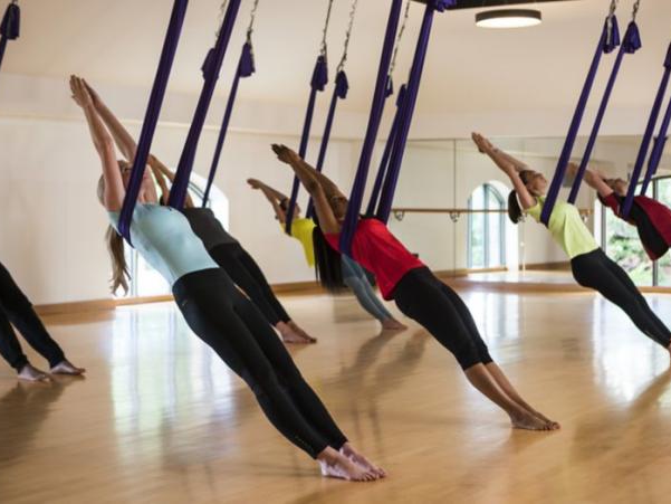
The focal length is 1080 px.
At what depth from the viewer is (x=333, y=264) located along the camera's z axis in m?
5.13

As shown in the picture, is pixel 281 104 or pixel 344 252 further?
pixel 281 104

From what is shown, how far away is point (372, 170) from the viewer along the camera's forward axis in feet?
46.3

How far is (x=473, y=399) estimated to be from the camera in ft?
18.3

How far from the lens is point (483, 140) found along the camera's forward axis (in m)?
6.18

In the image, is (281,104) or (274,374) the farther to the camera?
(281,104)

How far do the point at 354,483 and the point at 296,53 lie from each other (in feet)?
27.0

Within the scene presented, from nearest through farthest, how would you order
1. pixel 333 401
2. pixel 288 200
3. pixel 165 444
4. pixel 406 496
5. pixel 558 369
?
pixel 406 496 < pixel 165 444 < pixel 333 401 < pixel 558 369 < pixel 288 200

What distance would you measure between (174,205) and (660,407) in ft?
8.75

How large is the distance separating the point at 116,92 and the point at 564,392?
6.79 metres

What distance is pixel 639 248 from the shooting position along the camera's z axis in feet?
42.9

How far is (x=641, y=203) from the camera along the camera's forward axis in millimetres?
7455

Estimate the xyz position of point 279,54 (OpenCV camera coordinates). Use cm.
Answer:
(-59, -210, 1145)

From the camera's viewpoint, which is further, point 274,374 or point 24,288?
point 24,288

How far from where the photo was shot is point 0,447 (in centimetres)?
452

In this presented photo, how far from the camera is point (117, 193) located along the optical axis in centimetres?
404

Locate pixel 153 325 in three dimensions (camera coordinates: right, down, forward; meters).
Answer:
(-1.61, 0.65, 9.52)

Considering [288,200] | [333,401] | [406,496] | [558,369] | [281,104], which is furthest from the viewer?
[281,104]

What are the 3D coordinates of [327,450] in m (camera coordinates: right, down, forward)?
(-0.03, 0.72, 3.91)

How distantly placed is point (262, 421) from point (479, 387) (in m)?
1.04

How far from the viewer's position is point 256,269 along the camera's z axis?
25.7 feet

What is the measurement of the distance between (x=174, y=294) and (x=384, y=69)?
155cm

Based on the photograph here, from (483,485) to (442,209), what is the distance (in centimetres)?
1022
